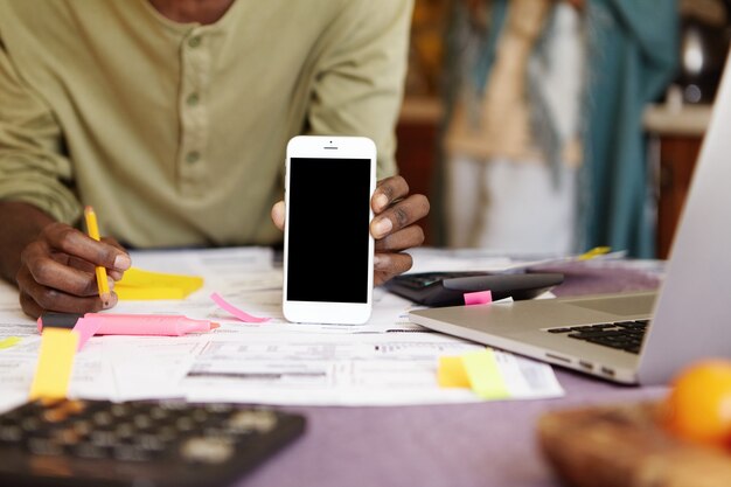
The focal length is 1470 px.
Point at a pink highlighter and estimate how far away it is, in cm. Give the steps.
Position in the image: (129, 322)
Edges: (40, 320), (217, 327)
Size in pixels = √((217 - 40)² + (327 - 320)²) = 177 px
Real size ≈ 12.9 cm
Distance from the camera = focal length × real size / size in pixels = 1470 × 12.9 / 177 = 107.1 cm
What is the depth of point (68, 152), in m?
1.507
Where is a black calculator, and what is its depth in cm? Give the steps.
Position in the image: (471, 283)
Edges: (387, 287), (562, 280)
Size in pixels = √((562 - 387)² + (287 - 280)²) = 175 px
Real size ≈ 14.1 cm
Distance from the camera = focal length × real size / size in pixels = 1470 × 14.1 / 175 = 118.4 cm
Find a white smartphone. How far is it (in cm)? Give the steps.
Position in the image: (328, 229)
Edges: (326, 322), (331, 138)
Size in pixels = √((331 - 326)² + (322 - 138)²) = 184 px
Real size ≈ 14.2 cm
Distance from the camera = focal length × real size / size in pixels = 1470 × 14.2 / 184 = 113.4 cm
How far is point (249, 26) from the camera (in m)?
1.435
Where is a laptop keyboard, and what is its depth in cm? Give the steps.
Position in the image: (610, 334)
Edges: (547, 331), (644, 335)
Size in pixels = √((644 - 547)² + (335 - 331)²) = 97 px
Real size ≈ 6.7 cm
Distance from the camera = focal length × real size / size in pixels = 1470 × 6.7 / 97 = 101.5 cm
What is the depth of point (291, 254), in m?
1.133
